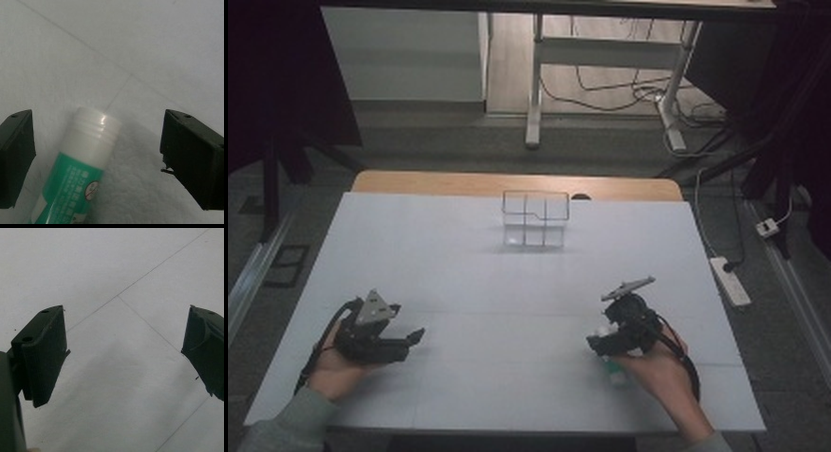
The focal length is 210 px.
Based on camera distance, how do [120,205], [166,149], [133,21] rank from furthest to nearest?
[133,21], [120,205], [166,149]

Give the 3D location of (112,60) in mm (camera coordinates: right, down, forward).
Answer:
(0, -33, 135)

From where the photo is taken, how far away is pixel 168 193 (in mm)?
125

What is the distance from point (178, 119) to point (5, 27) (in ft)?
0.399

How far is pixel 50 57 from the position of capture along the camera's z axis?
0.129m

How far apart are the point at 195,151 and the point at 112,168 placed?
0.056m

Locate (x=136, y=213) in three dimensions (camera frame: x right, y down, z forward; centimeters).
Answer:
(1.3, 5.8, 12.0)

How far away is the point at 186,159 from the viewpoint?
0.083 m

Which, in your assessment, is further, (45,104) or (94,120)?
(45,104)

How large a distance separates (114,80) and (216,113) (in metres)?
0.066

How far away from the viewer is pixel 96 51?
0.134 metres

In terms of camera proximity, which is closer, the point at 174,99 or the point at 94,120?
the point at 94,120

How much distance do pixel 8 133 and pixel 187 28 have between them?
13.1cm

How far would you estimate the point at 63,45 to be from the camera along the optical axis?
5.19 inches

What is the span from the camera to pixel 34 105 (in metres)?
0.123

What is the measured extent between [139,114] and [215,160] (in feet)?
0.211

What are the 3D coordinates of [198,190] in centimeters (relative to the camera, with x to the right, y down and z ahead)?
(3.0, 2.7, 7.7)

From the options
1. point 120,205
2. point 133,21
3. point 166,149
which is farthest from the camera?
point 133,21

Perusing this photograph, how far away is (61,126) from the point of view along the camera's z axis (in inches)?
4.83

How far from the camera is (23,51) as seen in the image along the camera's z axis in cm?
12.8

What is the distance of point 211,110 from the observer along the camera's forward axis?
138mm

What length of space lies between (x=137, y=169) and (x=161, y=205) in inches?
0.94
